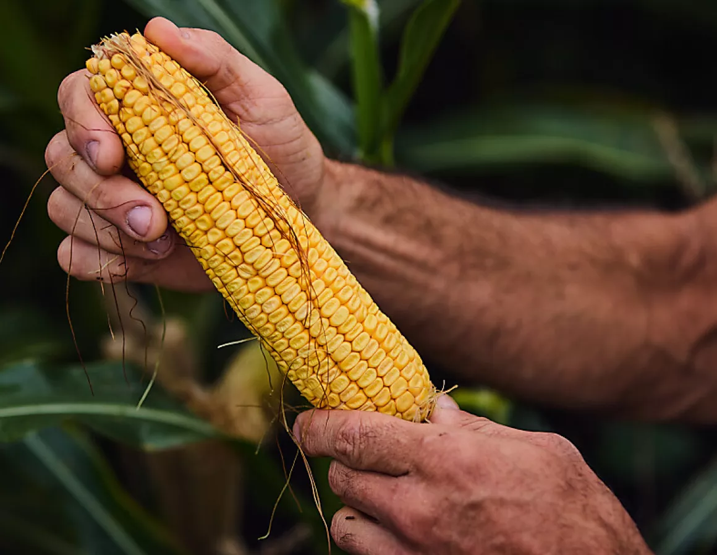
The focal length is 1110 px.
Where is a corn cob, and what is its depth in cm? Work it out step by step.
Position in the image: (256, 237)
Edges: (98, 44), (405, 417)
Size in the image = sqrt((405 - 98)^2 + (417 - 44)^2) = 483 px
Real size ≈ 18.5 cm
Distance from the camera = focal length * real size / size in the image = 1110 * 18.5 / 483 = 42.5 cm
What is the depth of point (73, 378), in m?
0.560
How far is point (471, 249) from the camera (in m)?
0.628
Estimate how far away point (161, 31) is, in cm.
42.5
